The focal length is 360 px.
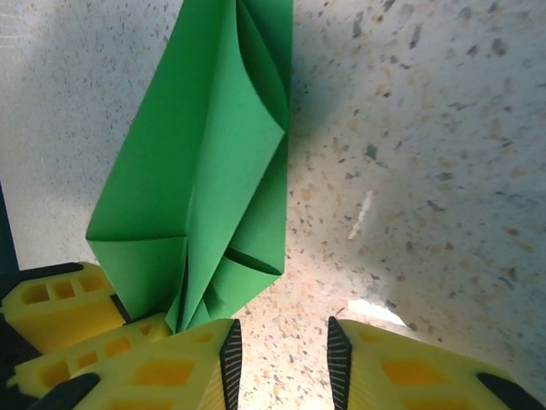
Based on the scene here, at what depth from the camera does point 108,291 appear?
0.554 ft

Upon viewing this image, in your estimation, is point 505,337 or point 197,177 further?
point 197,177

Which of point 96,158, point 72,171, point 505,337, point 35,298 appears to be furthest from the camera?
point 72,171

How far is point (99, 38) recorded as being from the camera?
206 millimetres

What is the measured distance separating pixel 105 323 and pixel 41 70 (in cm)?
25.2

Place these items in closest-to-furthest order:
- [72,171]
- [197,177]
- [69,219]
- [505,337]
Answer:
[505,337] < [197,177] < [72,171] < [69,219]

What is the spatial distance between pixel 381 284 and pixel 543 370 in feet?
0.13

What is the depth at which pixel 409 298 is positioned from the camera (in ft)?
0.30

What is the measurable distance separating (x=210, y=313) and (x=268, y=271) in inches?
1.77

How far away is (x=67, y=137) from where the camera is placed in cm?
28.5

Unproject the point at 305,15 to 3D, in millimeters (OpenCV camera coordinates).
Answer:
(9, -54, 100)

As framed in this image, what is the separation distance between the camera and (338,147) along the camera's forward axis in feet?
0.33

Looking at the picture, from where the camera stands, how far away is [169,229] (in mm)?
136

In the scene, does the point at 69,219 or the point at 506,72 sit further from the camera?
the point at 69,219

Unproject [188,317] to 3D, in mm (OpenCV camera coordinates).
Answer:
(-35, 46, 147)

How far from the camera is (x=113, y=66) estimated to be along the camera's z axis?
0.655ft

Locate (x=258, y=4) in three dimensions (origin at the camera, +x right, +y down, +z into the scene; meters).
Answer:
(-0.004, -0.062, 0.109)

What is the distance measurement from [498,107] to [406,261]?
0.04 metres

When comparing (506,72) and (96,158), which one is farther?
(96,158)

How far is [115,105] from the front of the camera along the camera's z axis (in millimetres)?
207

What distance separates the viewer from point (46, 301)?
0.529 feet

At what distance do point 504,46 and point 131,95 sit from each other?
17.3 cm
